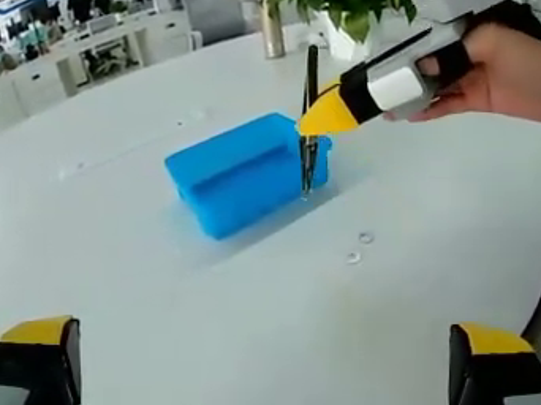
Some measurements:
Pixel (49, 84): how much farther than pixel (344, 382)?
~176.0 cm.
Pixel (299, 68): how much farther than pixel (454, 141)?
~31.2 cm.
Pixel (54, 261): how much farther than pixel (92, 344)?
~8.8 cm.
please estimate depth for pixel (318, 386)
~21.7 cm.
